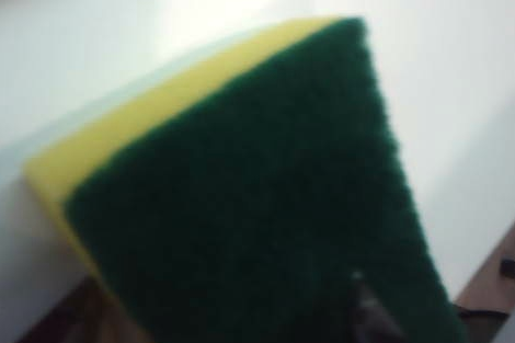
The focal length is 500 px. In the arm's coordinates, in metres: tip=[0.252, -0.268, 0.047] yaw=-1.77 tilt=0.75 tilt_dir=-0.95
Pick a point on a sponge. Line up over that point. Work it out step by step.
Sponge: at (260, 196)
Spot straight below the gripper: (209, 289)
Error right in the picture ≈ 0.011 m
Error up in the picture ≈ 0.017 m
Picture right, in the arm's axes = (cos(yaw), sin(yaw)) = (cos(-1.77), sin(-1.77)) = (-0.198, -0.980)
Picture up, in the arm's axes = (-sin(yaw), cos(yaw)) = (0.980, -0.198)
Move = error right × picture right + error up × picture up = 0.011 × (-0.198, -0.980) + 0.017 × (0.980, -0.198) = (0.014, -0.014) m
Goal = tip + move = (0.252, -0.268) + (0.014, -0.014) = (0.266, -0.282) m
Length of the move = √(0.014² + (-0.014)²) = 0.01980 m
Lined up already (within 0.02 m)? 0.01980 < 0.02, so yes
